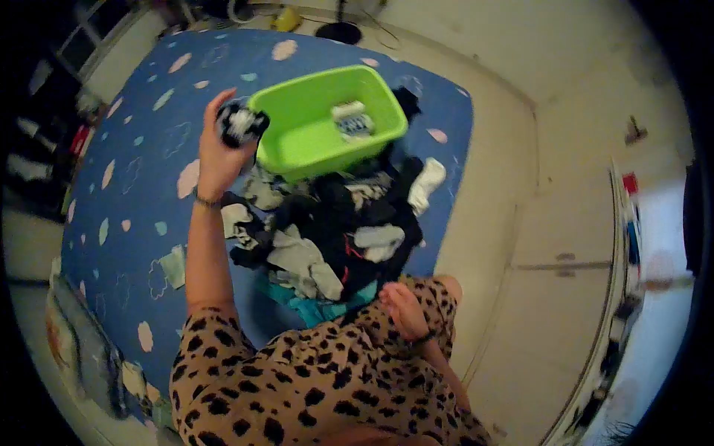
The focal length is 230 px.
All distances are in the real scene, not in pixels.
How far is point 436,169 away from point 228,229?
1.982 ft

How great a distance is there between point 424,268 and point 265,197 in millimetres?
485

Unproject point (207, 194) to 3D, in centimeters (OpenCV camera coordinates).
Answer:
(-19.8, -3.1, 26.6)

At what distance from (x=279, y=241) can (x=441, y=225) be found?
450 millimetres

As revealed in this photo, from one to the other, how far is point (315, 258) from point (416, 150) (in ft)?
1.439

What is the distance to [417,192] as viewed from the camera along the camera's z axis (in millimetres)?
603

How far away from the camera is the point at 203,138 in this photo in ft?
0.813

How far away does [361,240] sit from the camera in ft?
1.709

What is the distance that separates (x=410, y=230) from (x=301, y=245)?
28.8 cm

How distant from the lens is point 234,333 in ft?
0.885

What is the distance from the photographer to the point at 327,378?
9.10 inches

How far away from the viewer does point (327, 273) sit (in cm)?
48.3

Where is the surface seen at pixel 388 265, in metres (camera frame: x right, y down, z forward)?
(0.086, 0.118, 0.548)

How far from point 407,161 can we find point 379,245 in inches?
10.95

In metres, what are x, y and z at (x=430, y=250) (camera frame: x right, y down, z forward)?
(0.220, 0.096, 0.623)

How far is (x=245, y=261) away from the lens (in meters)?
0.561

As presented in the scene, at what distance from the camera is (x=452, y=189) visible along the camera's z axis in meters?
0.665

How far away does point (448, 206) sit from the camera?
2.156 ft
